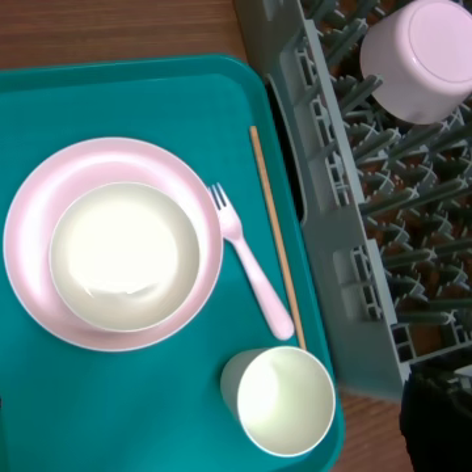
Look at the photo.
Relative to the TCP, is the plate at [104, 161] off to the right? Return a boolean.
false
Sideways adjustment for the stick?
Probably 0.053 meters right.
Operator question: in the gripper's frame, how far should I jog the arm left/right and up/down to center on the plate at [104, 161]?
Go 0.088 meters left and 0.037 meters down.
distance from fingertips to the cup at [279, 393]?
0.294 meters.
